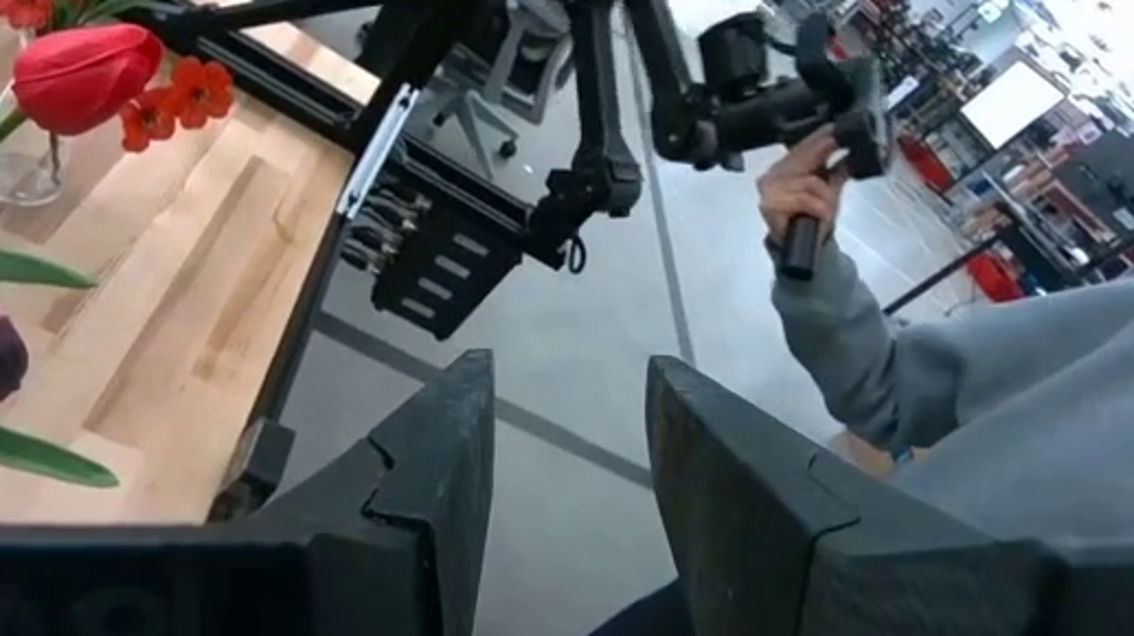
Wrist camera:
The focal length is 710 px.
how long the red tulip seen at (x=84, y=66) is? (in meters) ~0.05 m
What depth does the camera see the red tulip seen at (x=84, y=66) at? (in meters) ~0.23 m
